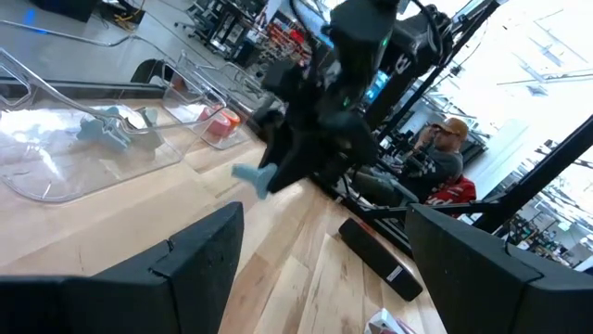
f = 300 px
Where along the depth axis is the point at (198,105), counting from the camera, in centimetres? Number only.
65.4
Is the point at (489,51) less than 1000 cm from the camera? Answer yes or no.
yes
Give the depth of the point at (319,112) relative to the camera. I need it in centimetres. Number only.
31.8
